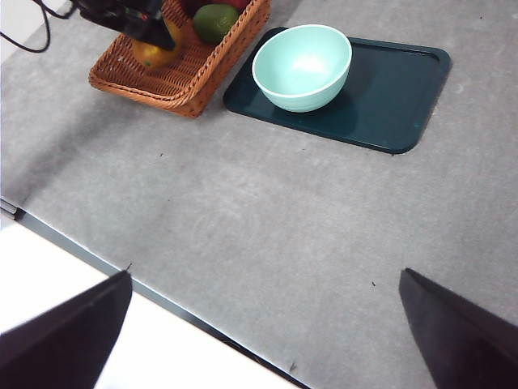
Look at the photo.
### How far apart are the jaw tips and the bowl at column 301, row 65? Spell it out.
four hundred twenty millimetres

